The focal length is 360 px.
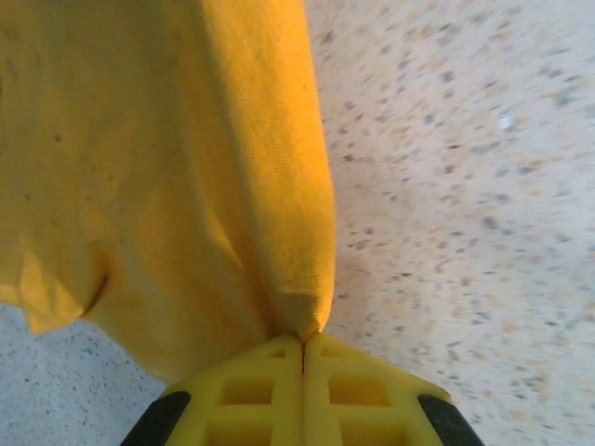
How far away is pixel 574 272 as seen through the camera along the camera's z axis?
0.336ft

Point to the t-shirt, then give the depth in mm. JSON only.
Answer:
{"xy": [168, 167], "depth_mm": 149}

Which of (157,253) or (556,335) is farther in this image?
(157,253)

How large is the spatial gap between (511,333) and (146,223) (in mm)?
143

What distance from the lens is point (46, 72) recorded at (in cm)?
16.7

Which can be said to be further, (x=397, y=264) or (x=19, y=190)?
(x=19, y=190)

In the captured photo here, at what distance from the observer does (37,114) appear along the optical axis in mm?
176

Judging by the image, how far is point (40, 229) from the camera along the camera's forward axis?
0.636ft

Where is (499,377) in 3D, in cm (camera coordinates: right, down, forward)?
(6.6, 5.1, 11.7)

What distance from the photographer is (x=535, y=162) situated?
0.100 m

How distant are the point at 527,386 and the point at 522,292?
0.032 metres

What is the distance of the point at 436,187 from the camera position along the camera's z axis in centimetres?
11.3

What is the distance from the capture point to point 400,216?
119mm

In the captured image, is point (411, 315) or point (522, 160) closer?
point (522, 160)

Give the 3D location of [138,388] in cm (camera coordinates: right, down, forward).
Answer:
(-8.8, 9.3, 19.9)

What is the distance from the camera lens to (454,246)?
0.375 ft

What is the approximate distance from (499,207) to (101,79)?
0.536 feet

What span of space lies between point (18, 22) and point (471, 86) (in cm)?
19.8
